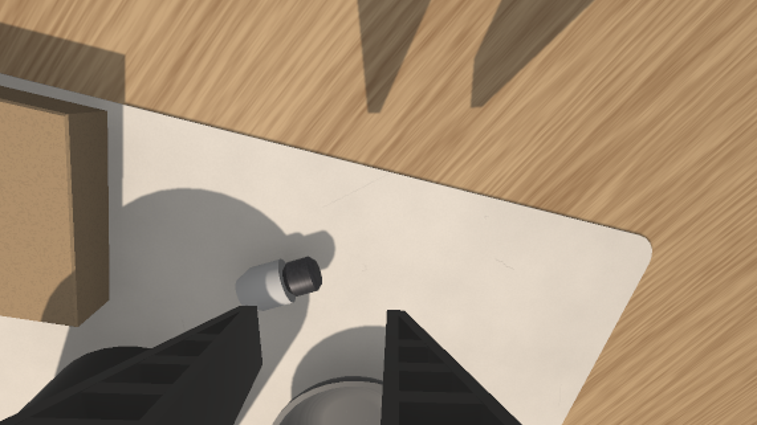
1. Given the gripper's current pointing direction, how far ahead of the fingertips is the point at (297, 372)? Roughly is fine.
Approx. 8 centimeters.
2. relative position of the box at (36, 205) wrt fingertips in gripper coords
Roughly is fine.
10 centimeters left, 3 centimeters up and 4 centimeters forward to reach the box at (36, 205).
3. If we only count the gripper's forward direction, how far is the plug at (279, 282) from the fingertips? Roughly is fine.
That'd be 6 centimeters.
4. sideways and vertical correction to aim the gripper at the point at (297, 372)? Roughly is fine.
Move 3 centimeters left and 7 centimeters down to align with the point at (297, 372).
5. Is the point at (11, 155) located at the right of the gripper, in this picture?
No
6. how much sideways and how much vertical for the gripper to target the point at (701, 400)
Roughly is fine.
20 centimeters right and 10 centimeters down, roughly.
